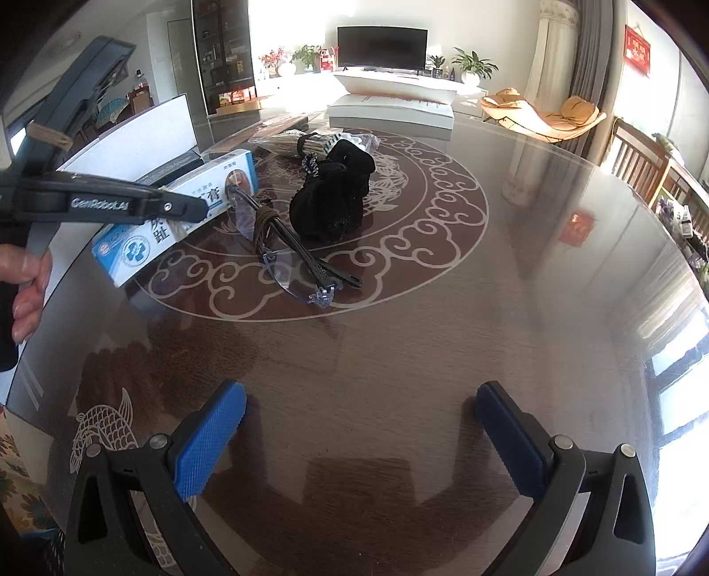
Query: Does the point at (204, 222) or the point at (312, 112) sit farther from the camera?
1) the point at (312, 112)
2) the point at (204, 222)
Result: 1
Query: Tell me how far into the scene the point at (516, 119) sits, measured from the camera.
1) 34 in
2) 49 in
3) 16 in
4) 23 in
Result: 2
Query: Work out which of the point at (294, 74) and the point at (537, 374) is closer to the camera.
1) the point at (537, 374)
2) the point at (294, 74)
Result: 1
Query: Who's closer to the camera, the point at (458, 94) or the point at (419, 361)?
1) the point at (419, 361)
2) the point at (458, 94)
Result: 1
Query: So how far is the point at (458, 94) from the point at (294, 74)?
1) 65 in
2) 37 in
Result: 1
